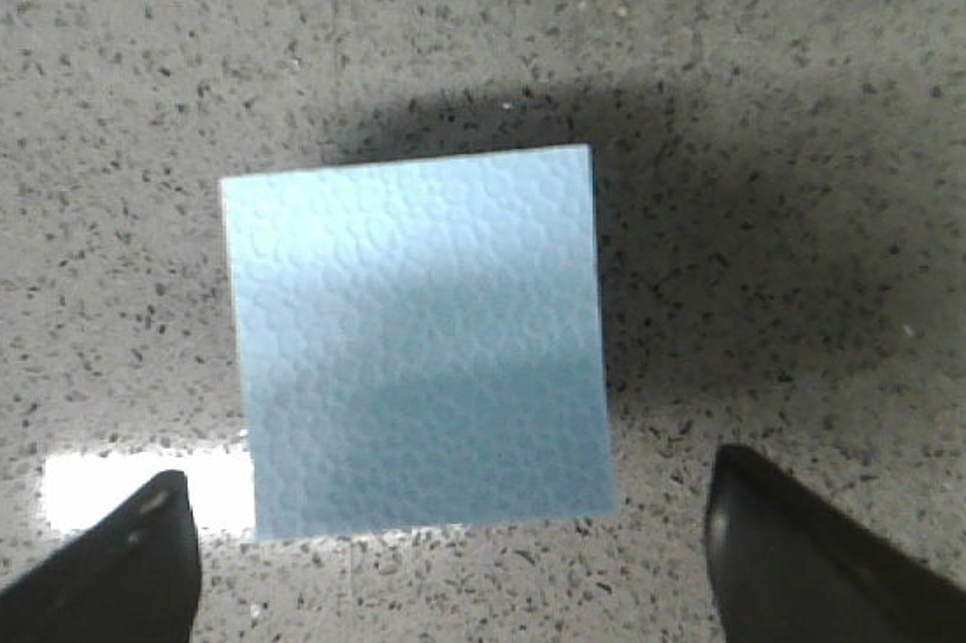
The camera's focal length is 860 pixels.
| sideways and up-down TCP shift to the pale blue block (cm; positive means right and up) | (-0.7, 1.2) |
| end effector approach distance the pale blue block (cm) | 3.2 |
